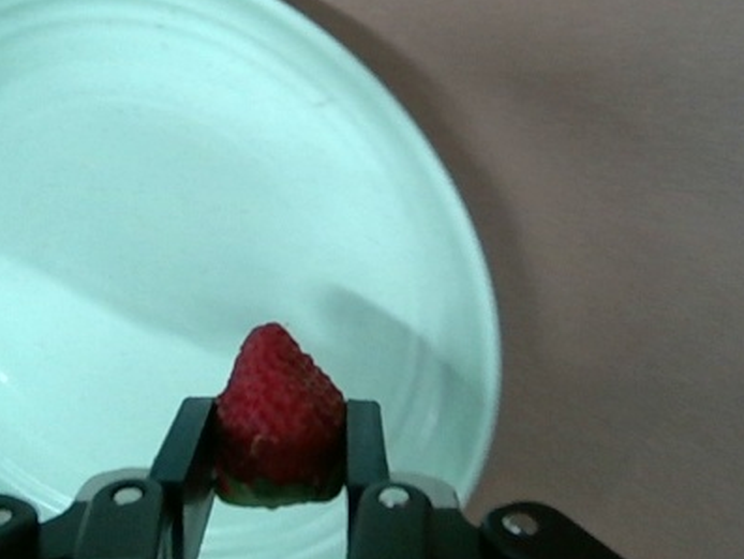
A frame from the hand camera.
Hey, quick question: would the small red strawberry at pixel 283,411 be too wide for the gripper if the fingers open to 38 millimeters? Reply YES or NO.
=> NO
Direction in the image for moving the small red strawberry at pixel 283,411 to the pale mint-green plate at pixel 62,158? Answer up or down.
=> Up
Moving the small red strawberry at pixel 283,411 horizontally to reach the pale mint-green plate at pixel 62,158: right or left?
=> Left
